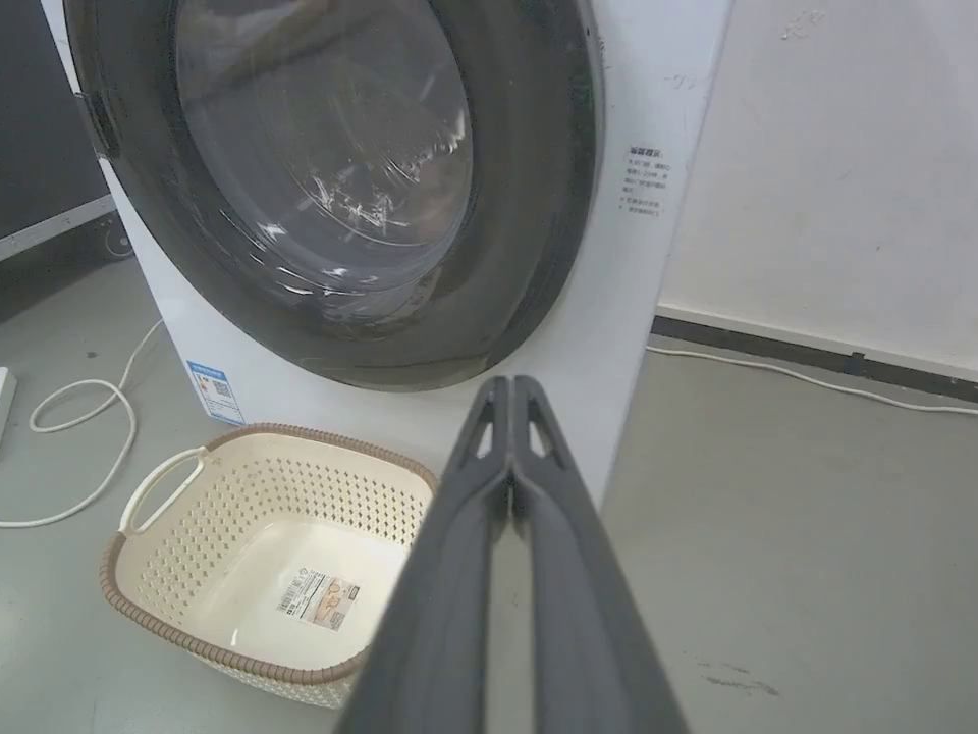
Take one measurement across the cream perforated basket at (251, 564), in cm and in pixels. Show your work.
Physical size ≈ 25.3 cm
Edges: (209, 664), (309, 430)
Size in pixels = sqrt((309 - 209)^2 + (664 - 430)^2) = 254 px
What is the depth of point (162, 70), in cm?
43.5
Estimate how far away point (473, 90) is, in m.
0.325
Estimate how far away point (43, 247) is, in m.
1.184
